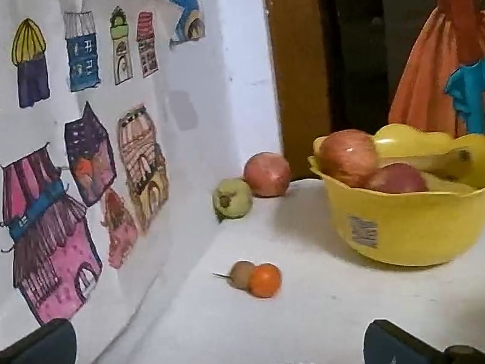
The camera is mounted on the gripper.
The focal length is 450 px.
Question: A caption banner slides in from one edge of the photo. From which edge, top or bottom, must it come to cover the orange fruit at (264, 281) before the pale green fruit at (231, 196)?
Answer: bottom

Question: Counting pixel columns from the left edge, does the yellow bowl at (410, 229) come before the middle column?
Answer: no

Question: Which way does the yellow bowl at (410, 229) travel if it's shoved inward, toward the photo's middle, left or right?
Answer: left

